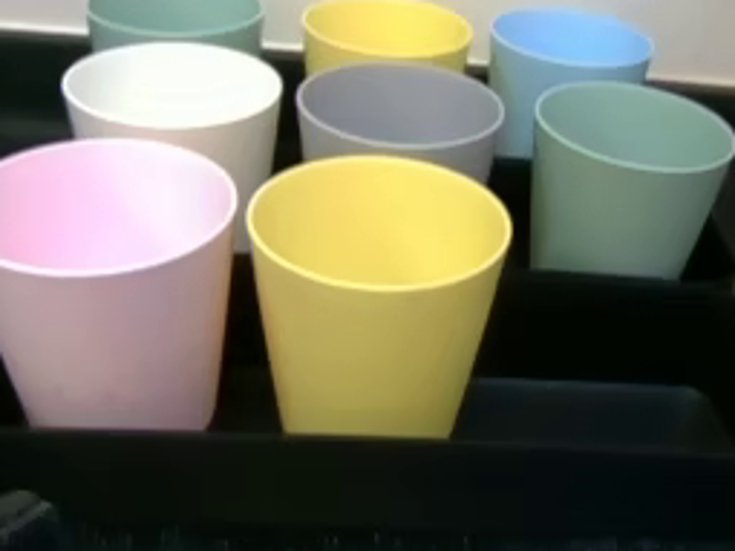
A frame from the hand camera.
Question: Making a two-panel strip of the pink cup seen at (x=96, y=217) and the grey cup seen at (x=379, y=108) arranged as they are in the photo, which panel goes on the right, the grey cup seen at (x=379, y=108) or the pink cup seen at (x=96, y=217)?
[1] the grey cup
[2] the pink cup
Answer: [1] the grey cup

Question: If someone looks at this photo as it is, which side, right or left, should they search for the tray seen at (x=641, y=422)?
[1] left
[2] right
Answer: [2] right

Question: If one person said the yellow cup seen at (x=379, y=232) is left of the pink cup seen at (x=96, y=217) and another said the pink cup seen at (x=96, y=217) is left of the yellow cup seen at (x=379, y=232), which claim would be wrong, the second claim or the first claim?
[1] the first claim
[2] the second claim
Answer: [1] the first claim

